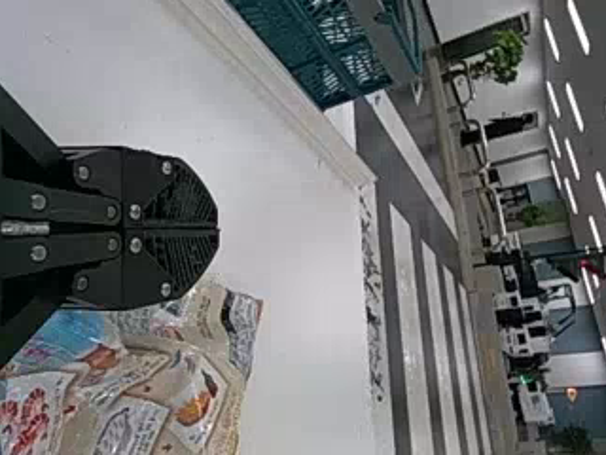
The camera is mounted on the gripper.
The actual distance between the spot at [565, 412] and the spot at [362, 334] is close to 1417 cm.
The range from the camera to the spot at [88, 44] is 29 cm.
The picture puts the spot at [565, 412] at a depth of 1129 cm.
